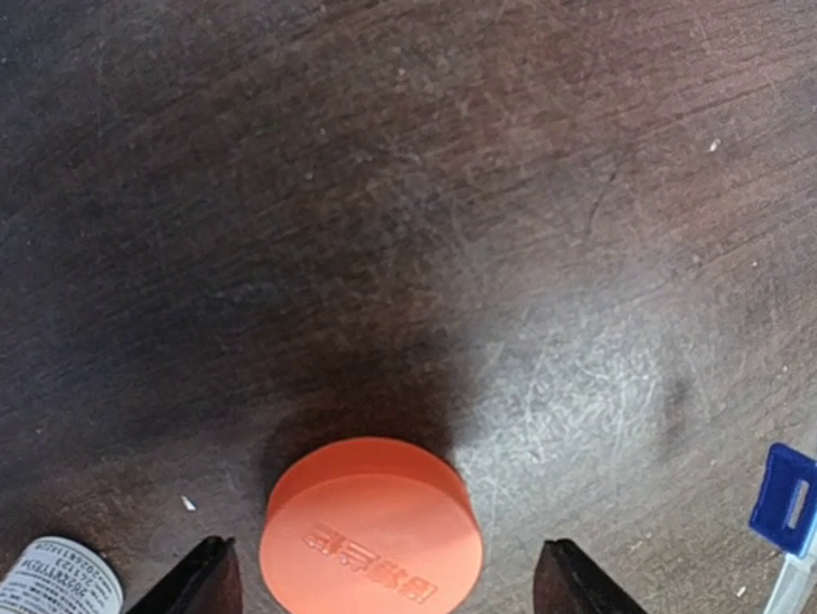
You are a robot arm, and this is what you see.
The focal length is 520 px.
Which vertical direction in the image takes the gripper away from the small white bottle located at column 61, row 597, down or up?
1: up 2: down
1
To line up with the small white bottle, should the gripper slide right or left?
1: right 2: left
2
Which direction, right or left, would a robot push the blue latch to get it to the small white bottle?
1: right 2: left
2
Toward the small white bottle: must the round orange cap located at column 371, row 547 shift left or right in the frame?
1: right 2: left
2
